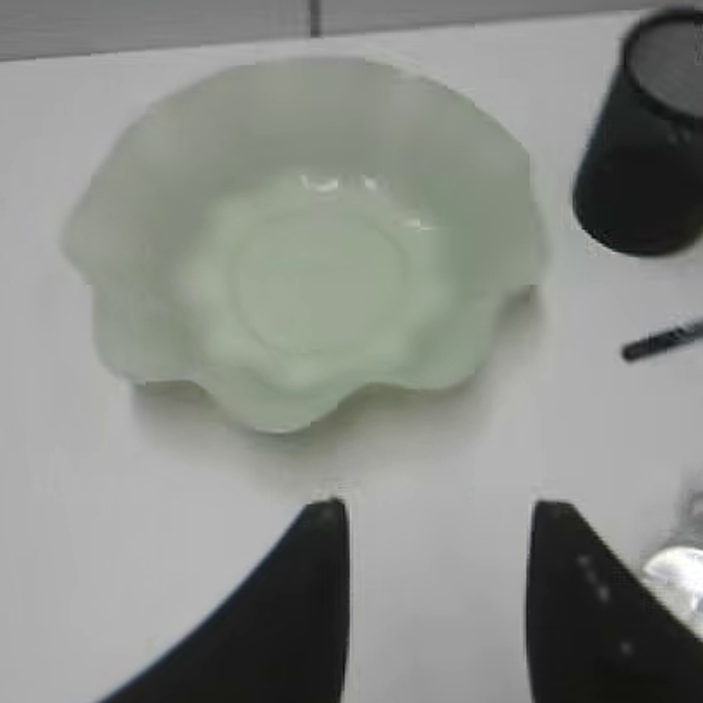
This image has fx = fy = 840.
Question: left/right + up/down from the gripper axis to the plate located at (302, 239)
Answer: 67 mm left, then 36 mm down

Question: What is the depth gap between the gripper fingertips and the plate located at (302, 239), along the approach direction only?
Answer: about 332 mm

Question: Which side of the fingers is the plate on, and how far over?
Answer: 67 mm left

